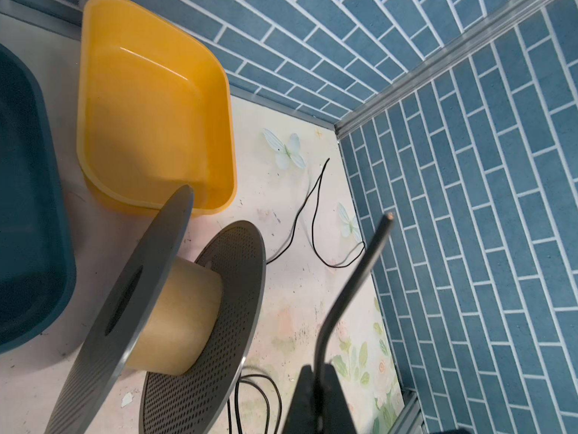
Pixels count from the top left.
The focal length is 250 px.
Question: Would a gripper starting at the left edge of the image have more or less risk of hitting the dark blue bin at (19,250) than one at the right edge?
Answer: More

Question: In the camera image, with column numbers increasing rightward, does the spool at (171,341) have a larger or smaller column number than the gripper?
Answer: Smaller

